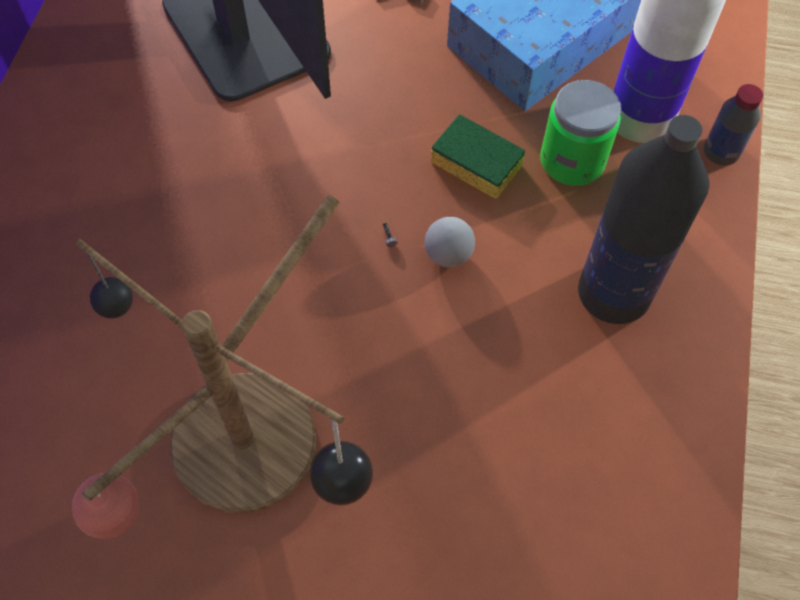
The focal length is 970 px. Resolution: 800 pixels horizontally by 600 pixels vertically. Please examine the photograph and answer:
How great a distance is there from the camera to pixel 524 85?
123.4 cm

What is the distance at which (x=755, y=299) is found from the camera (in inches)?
77.69

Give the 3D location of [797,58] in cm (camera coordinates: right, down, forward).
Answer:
(93.6, -56.8, 227.3)

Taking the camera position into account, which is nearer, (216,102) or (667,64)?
(667,64)

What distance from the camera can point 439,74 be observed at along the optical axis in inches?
51.15

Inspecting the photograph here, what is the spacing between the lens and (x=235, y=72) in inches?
50.60

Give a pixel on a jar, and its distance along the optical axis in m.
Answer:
[580,132], 1.123 m

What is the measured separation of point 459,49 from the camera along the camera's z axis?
130.2 centimetres

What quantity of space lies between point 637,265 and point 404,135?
0.387 meters

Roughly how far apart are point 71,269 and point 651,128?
73.7 cm

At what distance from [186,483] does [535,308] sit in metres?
0.442

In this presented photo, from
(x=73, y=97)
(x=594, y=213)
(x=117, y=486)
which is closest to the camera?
(x=117, y=486)

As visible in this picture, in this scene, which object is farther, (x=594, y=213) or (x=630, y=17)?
(x=630, y=17)

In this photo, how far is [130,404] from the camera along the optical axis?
42.34 inches

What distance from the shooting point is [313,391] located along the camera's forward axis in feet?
3.558

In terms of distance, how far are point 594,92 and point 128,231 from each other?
1.923 feet

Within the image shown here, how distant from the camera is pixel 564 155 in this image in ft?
3.822

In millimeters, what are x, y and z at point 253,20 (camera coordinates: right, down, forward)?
(-201, -384, 1328)
